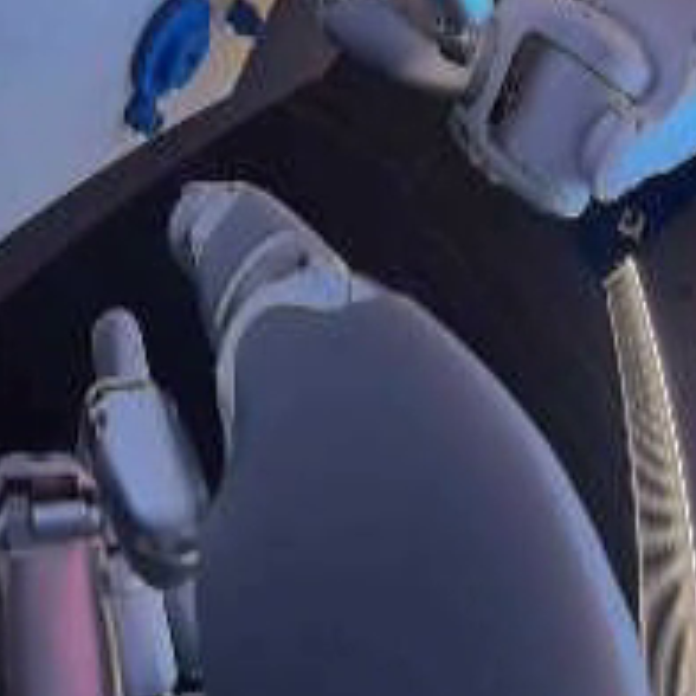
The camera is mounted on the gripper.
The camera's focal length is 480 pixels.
* **sensor-to-pixel (619, 310) distance:** 2.44 meters
* **sensor-to-pixel (1, 211) distance:** 0.20 meters
* **closer to camera (pixel (633, 232) vs pixel (40, 12)):** pixel (40, 12)
* **distance from camera to pixel (623, 314):** 2.41 meters
* **nearer of pixel (619, 328) and pixel (87, 12):** pixel (87, 12)
* **Distance (pixel (87, 12), pixel (40, 12)):** 0.03 meters
